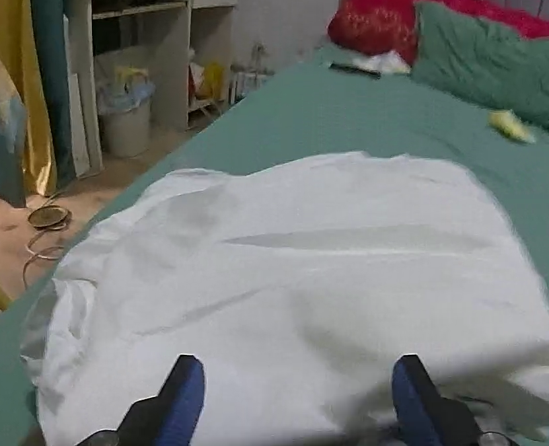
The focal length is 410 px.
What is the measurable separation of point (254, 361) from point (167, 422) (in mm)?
61

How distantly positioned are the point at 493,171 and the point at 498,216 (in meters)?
0.589

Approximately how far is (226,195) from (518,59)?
4.067 feet

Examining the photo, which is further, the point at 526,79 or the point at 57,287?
the point at 526,79

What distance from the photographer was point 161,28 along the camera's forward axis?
1569 millimetres

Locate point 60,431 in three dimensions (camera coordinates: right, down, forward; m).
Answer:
(-0.084, 0.078, 0.126)

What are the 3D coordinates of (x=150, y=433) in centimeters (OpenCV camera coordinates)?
(-2.7, 4.3, 7.4)

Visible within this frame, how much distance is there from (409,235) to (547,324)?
76mm

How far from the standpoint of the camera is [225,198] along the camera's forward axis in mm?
223

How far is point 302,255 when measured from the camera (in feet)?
0.590

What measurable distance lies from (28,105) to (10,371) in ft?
3.806

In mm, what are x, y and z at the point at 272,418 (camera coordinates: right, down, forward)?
(-1, 64, 123)

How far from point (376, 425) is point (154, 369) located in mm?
83

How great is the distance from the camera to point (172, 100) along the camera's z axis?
67.53 inches

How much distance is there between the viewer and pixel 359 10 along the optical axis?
4.336ft

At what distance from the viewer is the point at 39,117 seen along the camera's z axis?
3.829ft

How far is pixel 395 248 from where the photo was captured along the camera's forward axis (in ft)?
0.584

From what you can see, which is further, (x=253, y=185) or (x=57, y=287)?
(x=253, y=185)

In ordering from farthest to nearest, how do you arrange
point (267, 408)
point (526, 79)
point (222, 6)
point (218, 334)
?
1. point (222, 6)
2. point (526, 79)
3. point (218, 334)
4. point (267, 408)

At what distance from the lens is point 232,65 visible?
203.4 centimetres

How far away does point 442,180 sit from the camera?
0.227 meters

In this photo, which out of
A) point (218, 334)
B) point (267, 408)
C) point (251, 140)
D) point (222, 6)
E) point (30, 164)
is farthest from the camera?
point (222, 6)

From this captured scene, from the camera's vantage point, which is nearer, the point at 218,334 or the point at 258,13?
the point at 218,334
